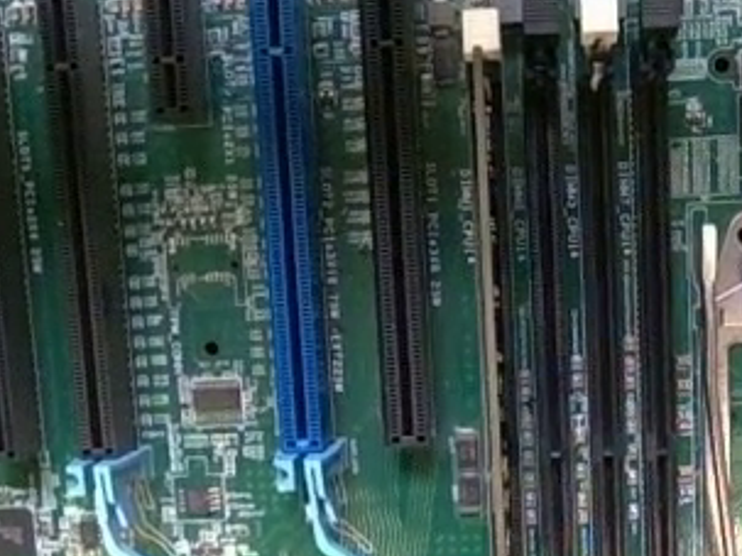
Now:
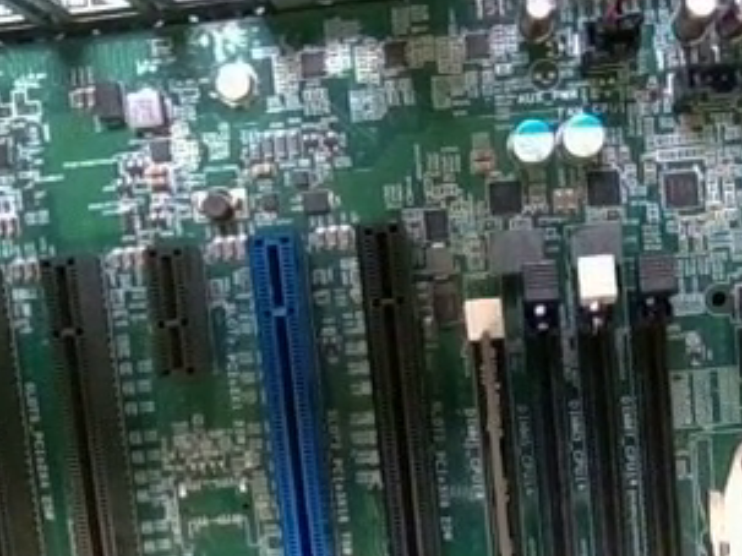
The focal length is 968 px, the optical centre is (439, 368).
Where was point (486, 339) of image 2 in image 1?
[483, 63]
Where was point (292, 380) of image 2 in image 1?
[286, 127]
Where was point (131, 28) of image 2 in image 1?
out of view
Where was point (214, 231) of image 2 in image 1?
out of view
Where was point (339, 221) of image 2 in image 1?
out of view
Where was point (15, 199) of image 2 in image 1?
out of view
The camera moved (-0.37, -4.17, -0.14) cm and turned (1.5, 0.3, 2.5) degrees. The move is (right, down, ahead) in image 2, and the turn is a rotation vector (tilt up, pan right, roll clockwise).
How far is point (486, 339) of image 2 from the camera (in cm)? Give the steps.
Same point in image 1: (483, 63)
Lens distortion: small
Without the rotation = (483, 63) rotated by (-1.5, -0.3, -2.5) degrees = (465, 89)
Parallax in y = 89 - 339 = -250 px
Pixels from centre = 89 - 368 = -279 px
Depth = (focal length * move down - pixels from centre * move ahead) / parallax = (968 * (-4.17) - (-279) * (-0.14)) / (-250) = (-4036.56 - 39.06) / (-250) = -4075.62 / (-250) = 16.3 cm
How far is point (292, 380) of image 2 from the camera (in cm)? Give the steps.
Same point in image 1: (286, 127)
Lens distortion: small
Without the rotation = (286, 127) rotated by (-1.5, -0.3, -2.5) degrees = (272, 160)
Parallax in y = 160 - 380 = -220 px
Pixels from centre = 160 - 368 = -208 px
Depth = (focal length * move down - pixels from centre * move ahead) / parallax = (968 * (-4.17) - (-208) * (-0.14)) / (-220) = (-4036.56 - 29.12) / (-220) = -4065.68 / (-220) = 18.5 cm
